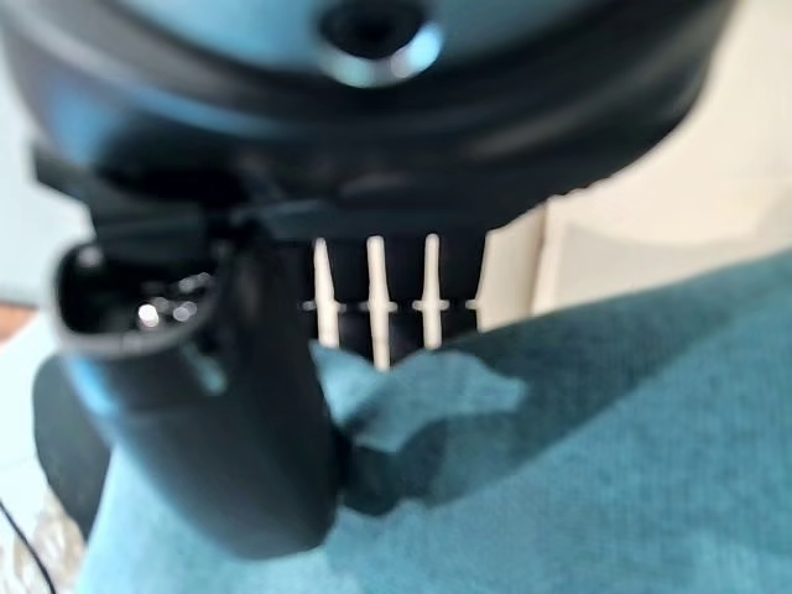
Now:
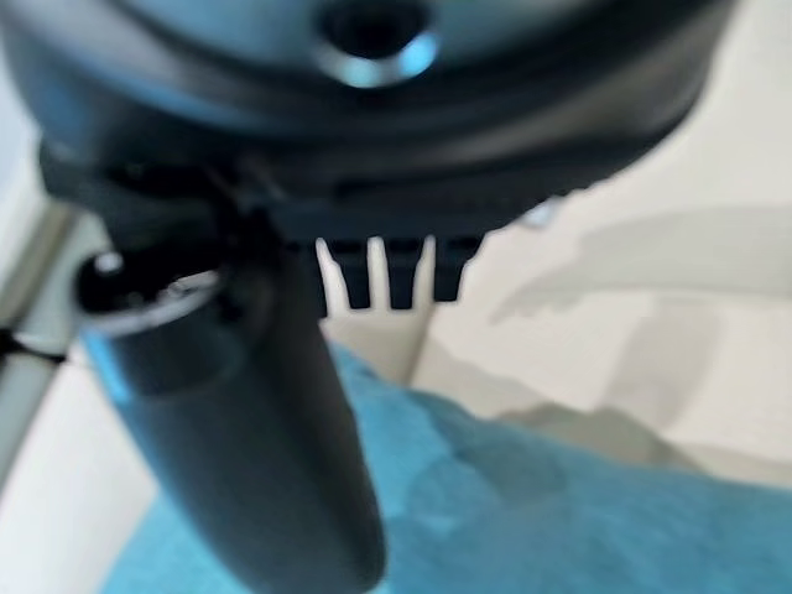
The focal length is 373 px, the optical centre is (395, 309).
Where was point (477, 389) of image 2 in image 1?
[600, 292]
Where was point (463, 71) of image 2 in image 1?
on the gripper
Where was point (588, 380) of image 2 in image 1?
[681, 262]
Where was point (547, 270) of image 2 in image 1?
[643, 190]
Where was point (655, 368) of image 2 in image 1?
[726, 241]
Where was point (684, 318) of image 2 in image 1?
[744, 201]
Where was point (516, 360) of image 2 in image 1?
[627, 263]
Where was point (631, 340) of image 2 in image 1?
[709, 226]
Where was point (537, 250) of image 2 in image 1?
[634, 177]
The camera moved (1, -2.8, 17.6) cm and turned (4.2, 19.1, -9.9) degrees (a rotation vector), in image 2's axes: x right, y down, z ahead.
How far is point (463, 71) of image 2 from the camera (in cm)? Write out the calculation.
In image 1: it moves with the camera, so can't triangulate
Depth by eye ~ 4.3 cm
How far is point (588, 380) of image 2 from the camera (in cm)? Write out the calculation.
In image 1: (681, 262)
Lens distortion: small
Corrected for the turn = (681, 262) rotated by (-4.2, -19.1, 9.9) degrees = (520, 327)
Parallax in x = 520 - 588 = -68 px
Pixels from centre = 520 - 395 = 125 px
Depth = (focal length * move right - pixels from centre * move ahead) / parallax = (373 * 1 - 125 * 17.6) / (-68) = (373 - 2200) / (-68) = -1827 / (-68) = 26.9 cm
